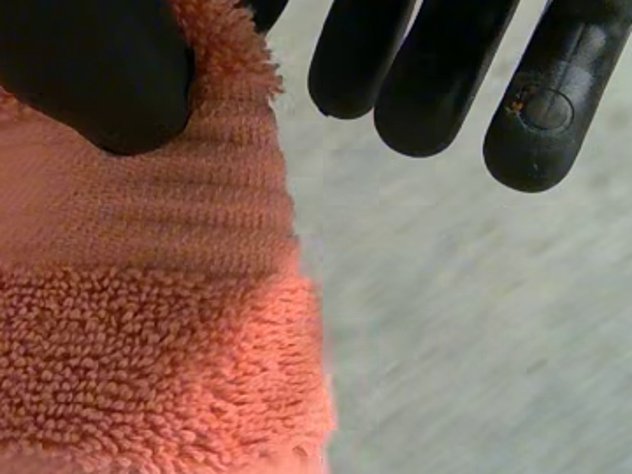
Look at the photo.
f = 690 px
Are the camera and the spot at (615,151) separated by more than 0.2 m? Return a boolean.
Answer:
true
